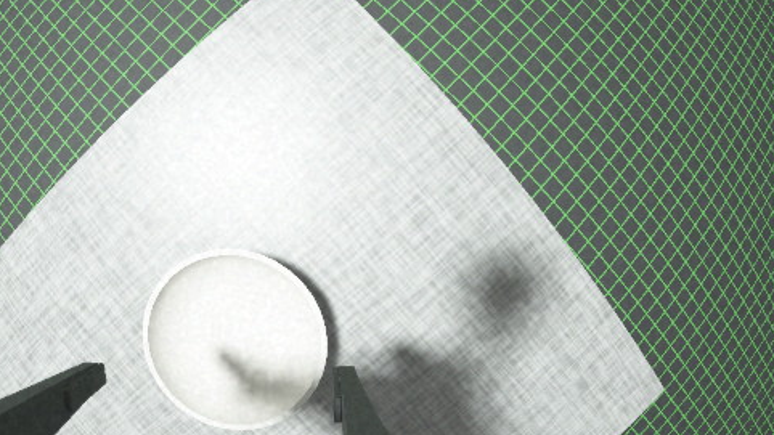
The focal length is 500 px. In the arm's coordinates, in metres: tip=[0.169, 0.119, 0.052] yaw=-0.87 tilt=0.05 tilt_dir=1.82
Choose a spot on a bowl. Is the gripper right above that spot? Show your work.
Bowl: at (235, 339)
Going straight down, the gripper lands at: (259, 316)
Error right in the picture ≈ -0.014 m
Error up in the picture ≈ -0.013 m
Picture right, in the arm's axes = (cos(yaw), sin(yaw)) = (cos(-0.87), sin(-0.87)) = (0.645, -0.764)
Picture up, in the arm's axes = (-sin(yaw), cos(yaw)) = (0.764, 0.645)
Move = error right * picture right + error up * picture up = -0.014 * (0.645, -0.764) + (-0.013) * (0.764, 0.645) = (-0.019, 0.002) m
Target = tip + move = (0.169, 0.119) + (-0.019, 0.002) = (0.150, 0.121) m
Distance to move = sqrt((-0.019)^2 + 0.002^2) = 0.019 m
Lined up (within 0.02 m)? 0.019 < 0.02, so yes
